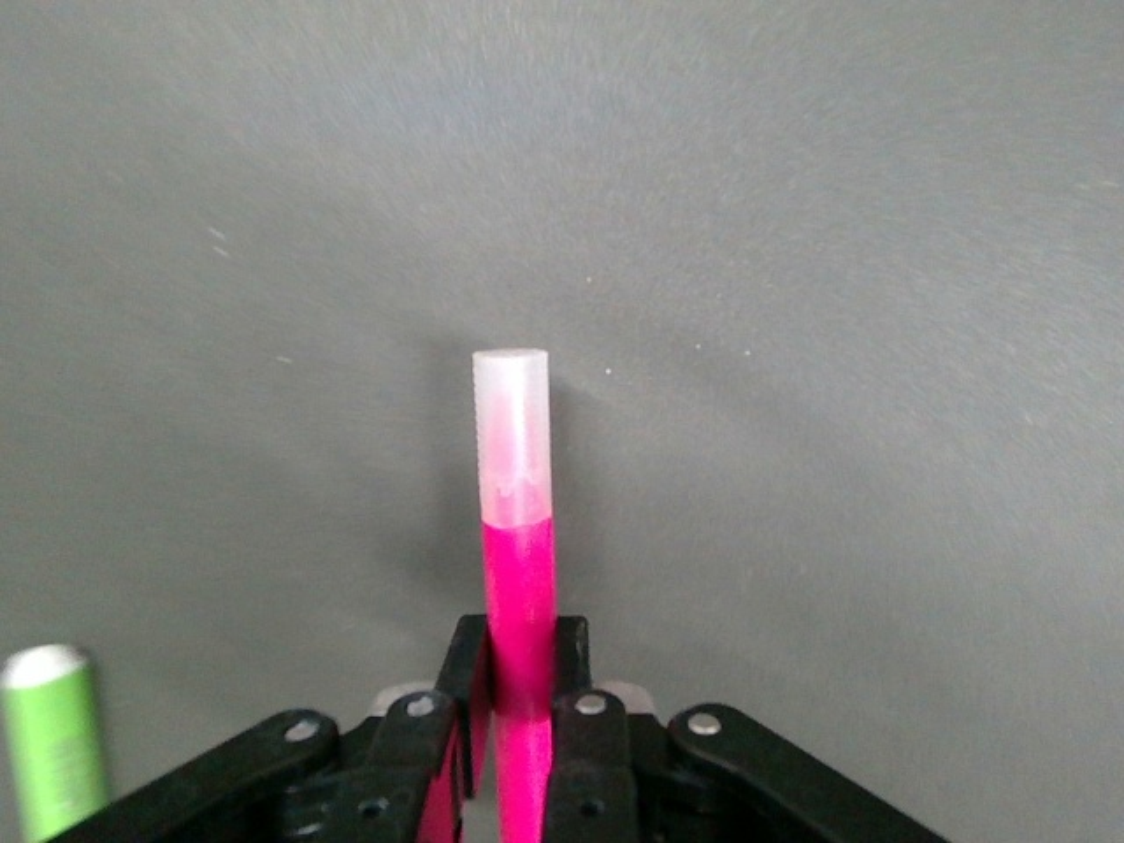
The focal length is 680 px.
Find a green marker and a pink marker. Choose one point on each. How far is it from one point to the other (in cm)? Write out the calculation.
Green marker: at (51, 734), depth ≈ 18.2 cm
Pink marker: at (518, 562), depth ≈ 13.4 cm
Offset across the image ≈ 14.1 cm
Depth offset = 18.2 - 13.4 = 4.8 cm
Straight-line distance = √(offset across the image² + depth offset²) = √(14.1² + 4.8²) = 14.9 cm
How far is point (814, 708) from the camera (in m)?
0.174
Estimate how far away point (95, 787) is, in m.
0.194
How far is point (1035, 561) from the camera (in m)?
0.162
